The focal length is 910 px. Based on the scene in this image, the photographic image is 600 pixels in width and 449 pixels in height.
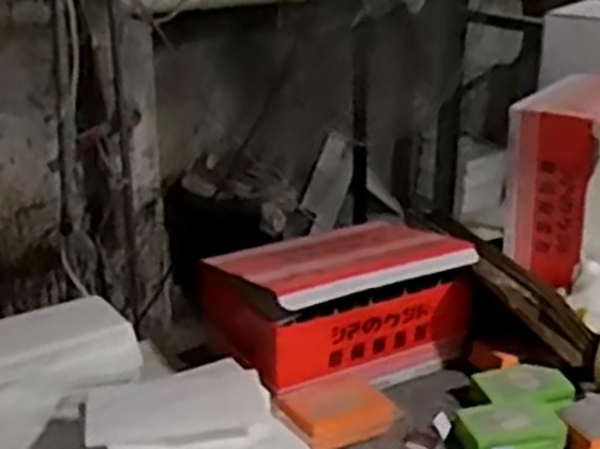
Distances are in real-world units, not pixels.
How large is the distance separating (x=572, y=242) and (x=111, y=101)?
3.484 ft

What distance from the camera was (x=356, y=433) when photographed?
2.806ft

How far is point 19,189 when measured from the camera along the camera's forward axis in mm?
1992

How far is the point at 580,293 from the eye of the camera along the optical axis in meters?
1.054

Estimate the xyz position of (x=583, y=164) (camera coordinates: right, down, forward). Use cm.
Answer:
(32.8, -6.9, 104.4)

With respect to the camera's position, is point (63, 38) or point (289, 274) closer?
point (289, 274)

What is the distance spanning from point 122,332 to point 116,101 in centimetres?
107.5

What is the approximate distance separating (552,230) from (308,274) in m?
0.345

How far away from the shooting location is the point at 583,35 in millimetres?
1208

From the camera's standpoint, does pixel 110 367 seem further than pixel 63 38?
No

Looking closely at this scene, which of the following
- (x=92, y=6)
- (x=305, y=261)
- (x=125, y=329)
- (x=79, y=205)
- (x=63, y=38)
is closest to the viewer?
(x=125, y=329)

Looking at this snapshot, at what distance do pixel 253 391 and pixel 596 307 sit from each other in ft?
1.538

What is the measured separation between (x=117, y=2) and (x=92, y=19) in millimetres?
96

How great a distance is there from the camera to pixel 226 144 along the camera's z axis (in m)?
2.613

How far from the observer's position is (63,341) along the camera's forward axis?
2.745ft

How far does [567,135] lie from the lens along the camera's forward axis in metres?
1.041

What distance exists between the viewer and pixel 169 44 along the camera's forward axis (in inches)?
84.29

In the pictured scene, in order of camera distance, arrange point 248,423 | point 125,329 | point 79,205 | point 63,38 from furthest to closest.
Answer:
point 79,205, point 63,38, point 125,329, point 248,423

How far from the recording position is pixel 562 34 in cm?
122.7

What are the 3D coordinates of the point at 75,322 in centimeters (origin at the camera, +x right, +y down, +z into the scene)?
(-20.8, 9.2, 85.1)

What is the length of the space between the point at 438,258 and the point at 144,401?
13.30 inches

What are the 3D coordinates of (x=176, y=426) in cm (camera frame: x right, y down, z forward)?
(-10.4, 17.1, 76.2)

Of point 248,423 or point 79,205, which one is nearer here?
point 248,423
